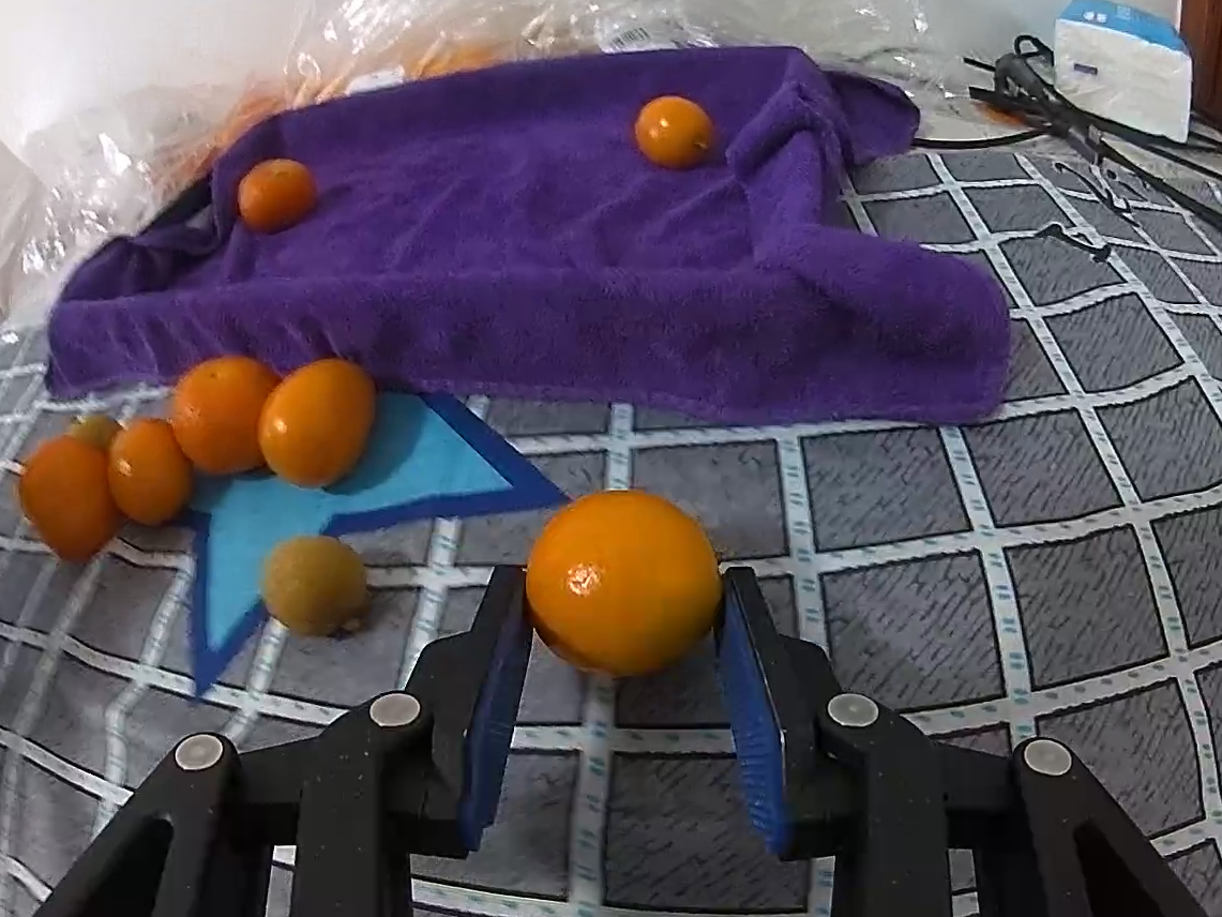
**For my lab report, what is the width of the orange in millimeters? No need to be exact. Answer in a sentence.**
The orange measures 33mm across.

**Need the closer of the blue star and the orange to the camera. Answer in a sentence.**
Out of the blue star and the orange, closest to the camera is the orange.

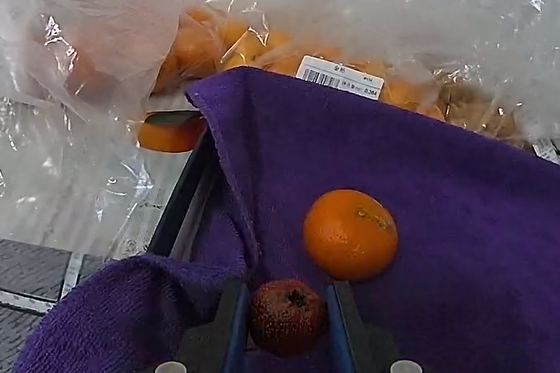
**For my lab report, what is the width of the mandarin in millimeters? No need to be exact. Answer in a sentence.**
The mandarin measures 41mm across.

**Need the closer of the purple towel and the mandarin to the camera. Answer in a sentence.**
Out of the purple towel and the mandarin, closest to the camera is the mandarin.

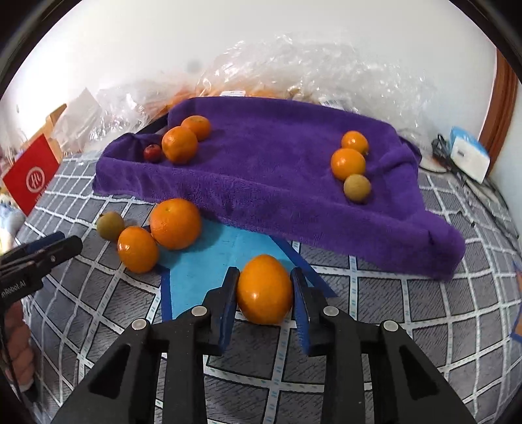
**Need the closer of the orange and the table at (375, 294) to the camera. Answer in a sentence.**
Out of the orange and the table, closest to the camera is the orange.

